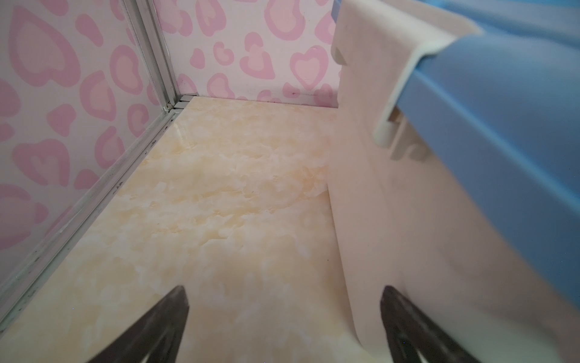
Input: How far off is pixel (199, 124) from whoever took this picture in centimeters?
Output: around 34.7 cm
Input: Okay, pixel (178, 116) versus pixel (175, 267): which one's closer to the camera?
Output: pixel (175, 267)
Input: For my depth test, please say which of pixel (116, 117) and pixel (57, 19) is the farther object.
Output: pixel (116, 117)
Input: depth of pixel (84, 308)
(in centimeters)
Output: around 16.7 cm
